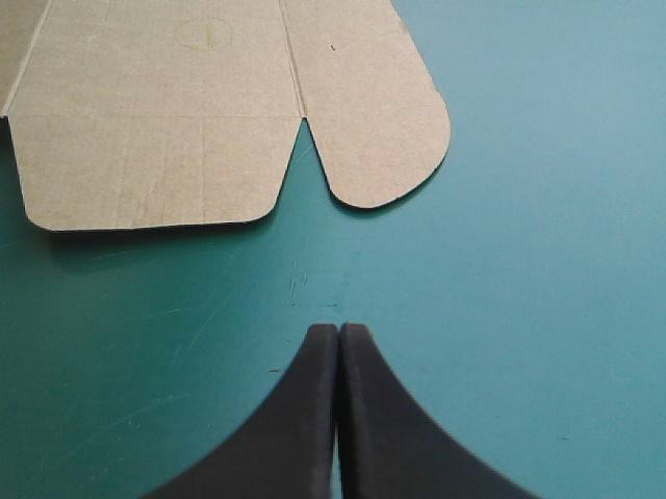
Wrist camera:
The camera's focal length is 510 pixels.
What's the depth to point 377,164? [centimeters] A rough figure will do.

20 centimeters

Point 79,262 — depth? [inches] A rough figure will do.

7 inches

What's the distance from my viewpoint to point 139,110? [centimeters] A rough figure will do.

21 centimeters

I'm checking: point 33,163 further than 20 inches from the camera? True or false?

false

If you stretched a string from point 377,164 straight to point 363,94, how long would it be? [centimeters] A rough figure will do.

5 centimeters

